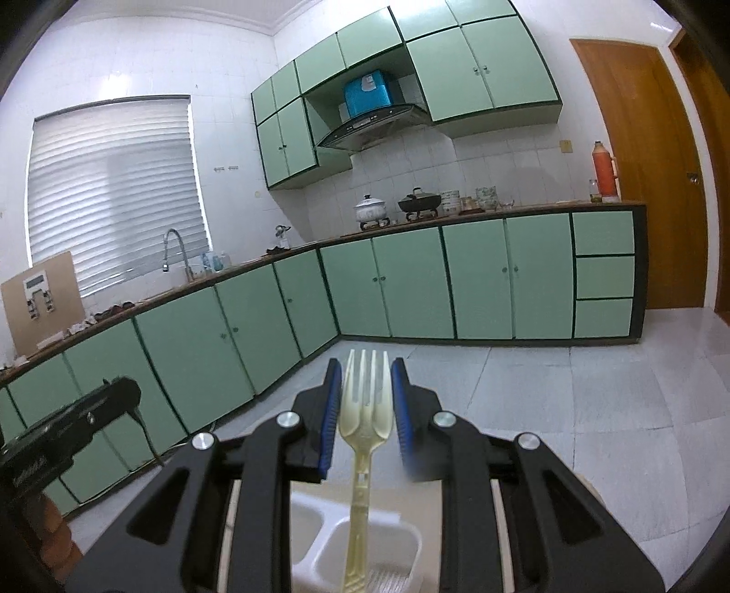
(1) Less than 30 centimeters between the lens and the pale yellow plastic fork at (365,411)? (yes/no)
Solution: yes
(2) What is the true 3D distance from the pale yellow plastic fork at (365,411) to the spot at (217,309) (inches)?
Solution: approx. 57.4 inches
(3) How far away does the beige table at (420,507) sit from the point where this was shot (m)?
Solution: approx. 0.278 meters
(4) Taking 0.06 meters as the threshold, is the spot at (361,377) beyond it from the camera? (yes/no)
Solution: yes
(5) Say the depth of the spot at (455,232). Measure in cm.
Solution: approx. 144.3 centimeters
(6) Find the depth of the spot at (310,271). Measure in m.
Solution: approx. 1.972 meters
